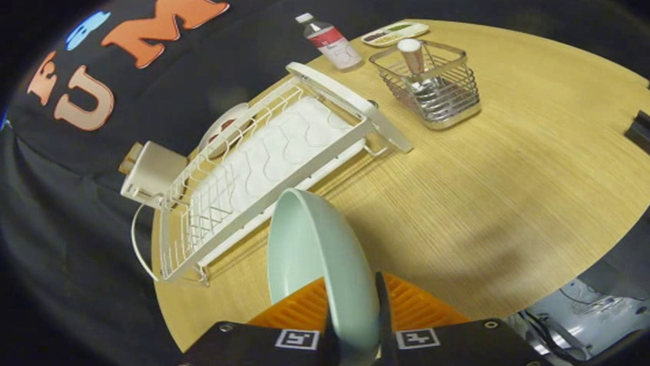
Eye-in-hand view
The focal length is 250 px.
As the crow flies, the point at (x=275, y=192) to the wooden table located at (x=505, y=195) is 22.2 cm.
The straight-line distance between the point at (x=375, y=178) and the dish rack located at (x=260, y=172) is 22.1 cm.
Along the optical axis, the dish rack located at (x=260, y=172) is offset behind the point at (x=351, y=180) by 12.7 cm.
